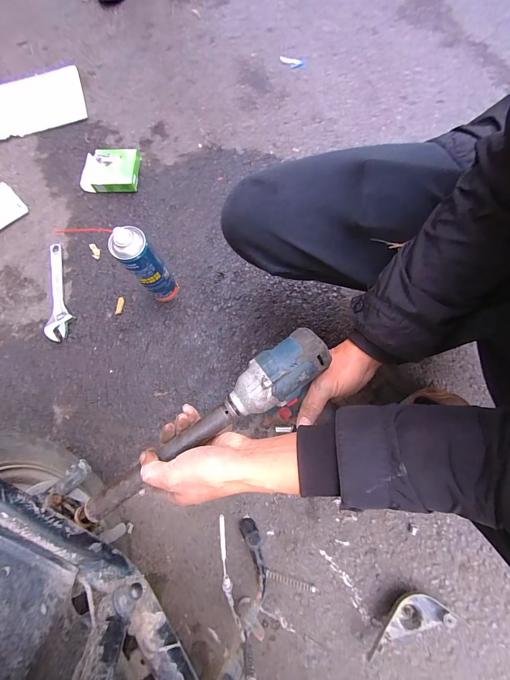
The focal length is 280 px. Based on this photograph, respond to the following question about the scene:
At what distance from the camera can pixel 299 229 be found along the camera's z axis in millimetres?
361

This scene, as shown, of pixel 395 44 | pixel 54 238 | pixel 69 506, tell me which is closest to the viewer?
pixel 69 506

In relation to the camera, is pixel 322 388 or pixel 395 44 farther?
pixel 395 44

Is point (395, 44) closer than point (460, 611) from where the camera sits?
No

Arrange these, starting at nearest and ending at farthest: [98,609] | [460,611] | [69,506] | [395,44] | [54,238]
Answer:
[98,609], [69,506], [460,611], [54,238], [395,44]

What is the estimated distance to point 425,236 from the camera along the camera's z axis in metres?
0.313

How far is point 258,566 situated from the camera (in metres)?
0.497

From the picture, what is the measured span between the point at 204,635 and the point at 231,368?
0.482 metres

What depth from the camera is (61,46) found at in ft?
2.741

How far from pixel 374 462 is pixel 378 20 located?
1.239 m

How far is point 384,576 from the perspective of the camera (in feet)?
1.711

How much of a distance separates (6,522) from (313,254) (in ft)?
1.368

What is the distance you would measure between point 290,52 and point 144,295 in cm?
83.0

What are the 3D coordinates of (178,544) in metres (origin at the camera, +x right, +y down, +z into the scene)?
(-0.146, 0.392, 0.546)

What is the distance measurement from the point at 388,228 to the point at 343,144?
57.2 cm

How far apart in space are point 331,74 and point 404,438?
1.005 metres

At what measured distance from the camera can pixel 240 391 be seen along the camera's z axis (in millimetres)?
332

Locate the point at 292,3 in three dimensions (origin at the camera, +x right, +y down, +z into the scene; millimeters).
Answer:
(116, -1024, 866)

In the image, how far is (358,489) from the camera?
261mm

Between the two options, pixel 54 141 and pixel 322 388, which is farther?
pixel 54 141

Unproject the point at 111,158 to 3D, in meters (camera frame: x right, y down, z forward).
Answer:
(-0.358, -0.456, 0.712)

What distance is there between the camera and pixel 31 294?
0.667 m

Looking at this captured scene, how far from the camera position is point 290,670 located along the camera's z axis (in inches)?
19.47
